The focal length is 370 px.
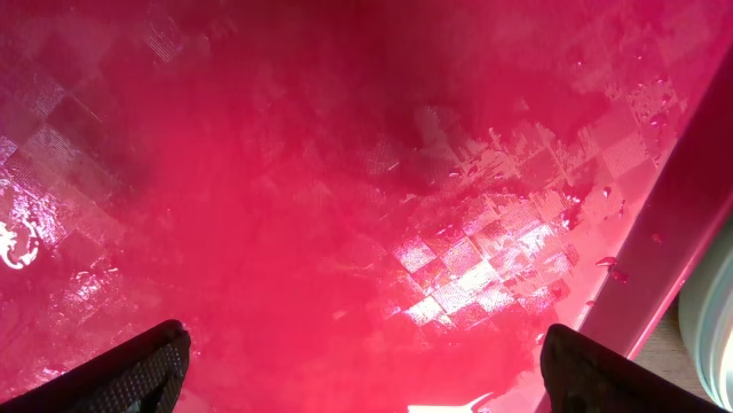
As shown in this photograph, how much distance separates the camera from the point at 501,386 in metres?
0.17

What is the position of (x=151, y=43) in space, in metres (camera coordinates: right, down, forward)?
(-0.058, -0.045, 0.101)

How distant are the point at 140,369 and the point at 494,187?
10.9cm

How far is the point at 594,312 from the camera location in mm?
150

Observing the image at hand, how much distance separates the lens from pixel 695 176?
0.12 m

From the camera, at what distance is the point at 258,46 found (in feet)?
0.34

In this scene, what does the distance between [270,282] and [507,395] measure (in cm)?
12.3

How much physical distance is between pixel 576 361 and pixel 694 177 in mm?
84

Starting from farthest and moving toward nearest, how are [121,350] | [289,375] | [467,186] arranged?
[289,375] > [467,186] > [121,350]

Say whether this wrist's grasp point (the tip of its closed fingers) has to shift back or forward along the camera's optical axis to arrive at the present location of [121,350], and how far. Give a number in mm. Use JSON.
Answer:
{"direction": "back", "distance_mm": 21}

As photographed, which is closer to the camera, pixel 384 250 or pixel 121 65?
pixel 121 65

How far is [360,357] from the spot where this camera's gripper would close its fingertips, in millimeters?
69

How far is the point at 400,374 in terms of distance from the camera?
0.16 meters

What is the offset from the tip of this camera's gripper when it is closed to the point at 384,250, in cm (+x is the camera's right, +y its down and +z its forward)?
(0.8, -1.9, 3.9)

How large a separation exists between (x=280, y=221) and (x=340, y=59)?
0.186 ft

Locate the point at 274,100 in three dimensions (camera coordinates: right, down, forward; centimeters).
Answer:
(-2.6, -3.1, 10.9)

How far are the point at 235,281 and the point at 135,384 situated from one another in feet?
0.21

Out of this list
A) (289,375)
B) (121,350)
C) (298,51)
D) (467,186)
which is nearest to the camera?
(121,350)

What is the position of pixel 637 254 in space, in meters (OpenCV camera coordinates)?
(0.100, 0.018, 0.135)

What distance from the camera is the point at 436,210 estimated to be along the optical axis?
0.13 m

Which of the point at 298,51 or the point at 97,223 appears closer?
the point at 298,51

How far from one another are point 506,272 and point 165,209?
124 millimetres

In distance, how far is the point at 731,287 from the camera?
0.398 feet

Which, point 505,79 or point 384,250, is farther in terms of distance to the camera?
point 384,250

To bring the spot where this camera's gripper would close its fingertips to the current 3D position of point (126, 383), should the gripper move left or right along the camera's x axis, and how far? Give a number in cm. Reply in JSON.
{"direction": "left", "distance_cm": 4.6}

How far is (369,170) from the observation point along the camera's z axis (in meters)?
0.12

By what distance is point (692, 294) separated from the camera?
135 mm
